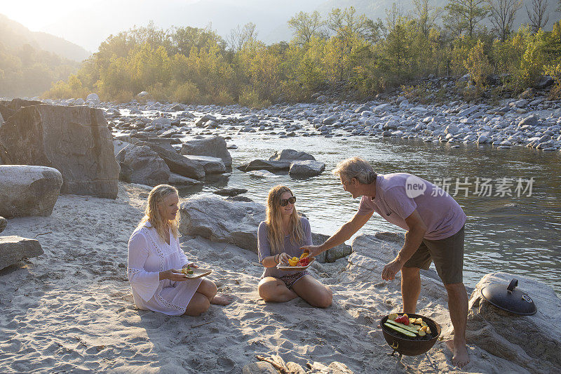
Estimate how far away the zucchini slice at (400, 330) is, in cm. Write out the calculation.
Edge pixels: (383, 323), (416, 336)
True size ~ 26.5 cm
Size in the image = sqrt((416 - 383)**2 + (336 - 323)**2) = 35 px
Focal length ~ 440 px
Depth = focal length * true size / size in the image = 440 * 26.5 / 35 = 333.1 cm
